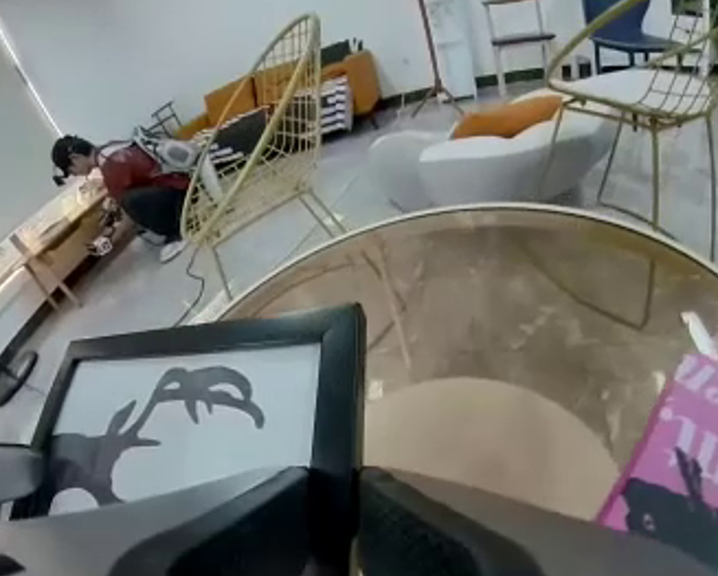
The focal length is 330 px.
- How far is the point at 519,36 from where the picture was taken? No need to be exact. Spell it out.
- One hundred seventy-one centimetres
- How far away does the point at 170,311 sit from the point where this was shot? No need to be exact. Spell it out.
- One hundred thirty-five centimetres
- Is the point at 255,86 nearer than 100 centimetres to the camera or not? Answer yes or no.
- No
- What's the spatial distance between the point at 271,31 and the point at 519,36? No need to be exact. Spell it out.
- One hundred ninety-three centimetres
- What's the depth to the point at 470,29? No need to be exact. Spell it out.
- Two hundred twelve centimetres
- Give me the depth of the point at 115,49. No need to be exact. Spell it out.
- Two hundred thirty-nine centimetres
- the depth at the point at 536,51? No need to be exact. Spell it out.
- Two hundred fourteen centimetres
